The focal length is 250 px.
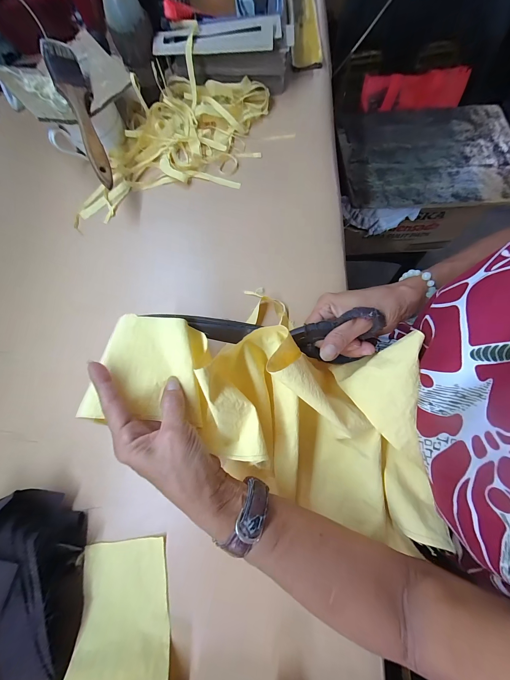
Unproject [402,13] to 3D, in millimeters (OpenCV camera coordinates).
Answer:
(328, -728, 559)

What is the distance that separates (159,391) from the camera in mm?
225

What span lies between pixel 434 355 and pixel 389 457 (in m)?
0.125

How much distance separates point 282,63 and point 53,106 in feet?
1.002

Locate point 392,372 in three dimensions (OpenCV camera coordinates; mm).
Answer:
(124, 29, 224)

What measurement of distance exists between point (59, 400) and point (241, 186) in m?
0.383

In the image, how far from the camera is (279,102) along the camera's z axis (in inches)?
15.01

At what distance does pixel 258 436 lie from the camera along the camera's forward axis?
0.699 feet

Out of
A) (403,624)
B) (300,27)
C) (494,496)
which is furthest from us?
(300,27)

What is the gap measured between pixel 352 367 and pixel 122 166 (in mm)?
427

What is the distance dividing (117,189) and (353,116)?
1.835 ft

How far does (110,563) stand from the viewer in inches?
10.56

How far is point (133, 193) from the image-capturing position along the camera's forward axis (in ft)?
1.204

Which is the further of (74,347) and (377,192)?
(377,192)

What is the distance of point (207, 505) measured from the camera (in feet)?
0.607

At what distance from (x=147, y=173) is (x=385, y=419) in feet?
1.474

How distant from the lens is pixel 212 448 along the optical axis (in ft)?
0.719

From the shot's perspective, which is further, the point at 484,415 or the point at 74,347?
the point at 74,347

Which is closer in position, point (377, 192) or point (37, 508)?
point (37, 508)

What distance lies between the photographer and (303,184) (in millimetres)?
363

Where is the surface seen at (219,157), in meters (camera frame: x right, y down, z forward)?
(-0.052, -0.264, 0.363)

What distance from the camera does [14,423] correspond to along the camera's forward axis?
0.307 metres

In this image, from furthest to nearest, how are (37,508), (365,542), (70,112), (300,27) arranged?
(300,27) > (70,112) > (37,508) > (365,542)
